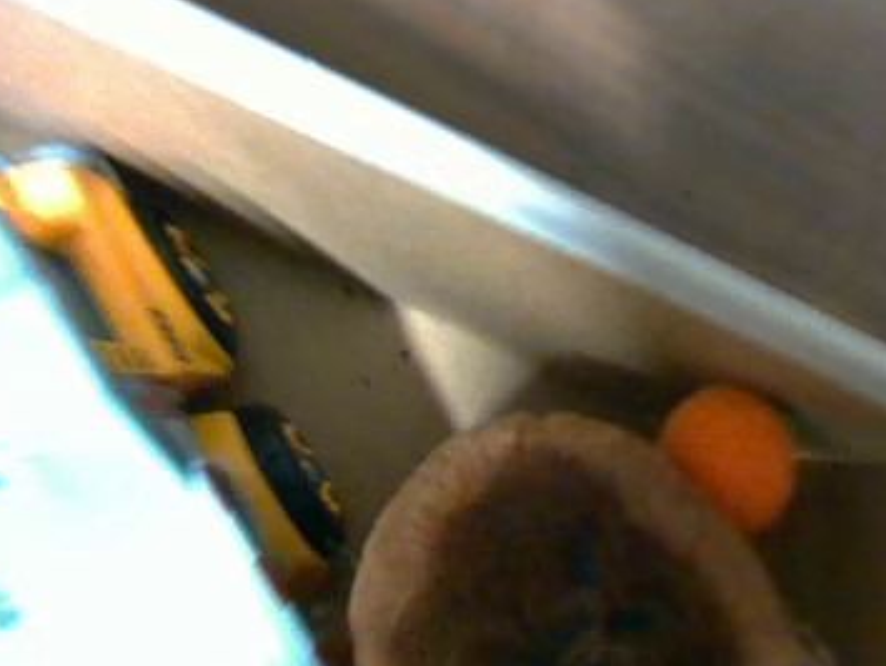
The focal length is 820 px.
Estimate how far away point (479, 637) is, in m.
0.108
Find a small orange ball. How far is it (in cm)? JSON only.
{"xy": [724, 436], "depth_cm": 11.7}
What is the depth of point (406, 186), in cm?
8.8
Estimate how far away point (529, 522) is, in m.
0.112
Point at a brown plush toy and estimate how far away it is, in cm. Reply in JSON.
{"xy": [546, 512], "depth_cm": 11.2}
